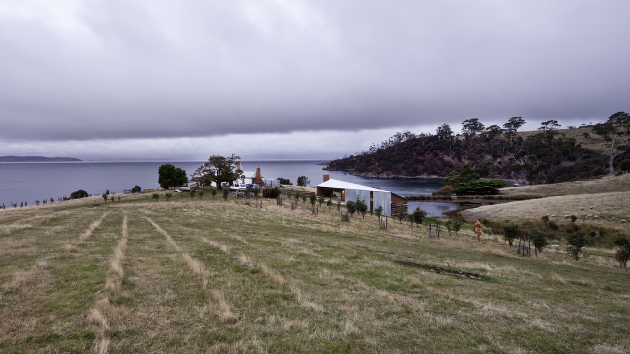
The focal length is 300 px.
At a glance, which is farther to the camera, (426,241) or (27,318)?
(426,241)

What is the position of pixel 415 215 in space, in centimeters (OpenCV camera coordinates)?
(1165, 440, 3481)

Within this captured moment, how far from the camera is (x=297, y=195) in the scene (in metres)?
49.1

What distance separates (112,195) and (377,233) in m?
45.7

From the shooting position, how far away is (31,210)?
32.7 metres

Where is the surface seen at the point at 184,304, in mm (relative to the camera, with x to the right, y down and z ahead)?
(-3138, 3081, 7266)

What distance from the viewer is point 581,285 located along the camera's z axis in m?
12.3

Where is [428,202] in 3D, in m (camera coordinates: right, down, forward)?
(28.87, 6.50, 76.88)

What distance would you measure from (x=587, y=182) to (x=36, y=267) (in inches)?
4087

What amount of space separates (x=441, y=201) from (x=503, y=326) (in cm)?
7726

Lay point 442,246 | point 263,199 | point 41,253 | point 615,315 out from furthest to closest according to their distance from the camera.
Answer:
point 263,199 > point 442,246 > point 41,253 > point 615,315

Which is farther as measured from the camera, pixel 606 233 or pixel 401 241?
pixel 606 233

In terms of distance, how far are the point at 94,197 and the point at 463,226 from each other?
6813 cm

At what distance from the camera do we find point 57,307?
667cm

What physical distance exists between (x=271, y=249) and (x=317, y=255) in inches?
94.1

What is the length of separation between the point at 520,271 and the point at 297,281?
11.3 meters

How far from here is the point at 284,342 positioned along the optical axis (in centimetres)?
573

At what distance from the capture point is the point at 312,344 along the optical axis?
227 inches

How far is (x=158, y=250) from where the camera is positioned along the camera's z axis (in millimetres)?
13016

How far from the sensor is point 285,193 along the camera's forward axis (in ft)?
194

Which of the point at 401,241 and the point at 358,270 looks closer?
the point at 358,270

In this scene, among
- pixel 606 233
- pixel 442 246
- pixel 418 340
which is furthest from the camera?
pixel 606 233

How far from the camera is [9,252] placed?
11.4 m
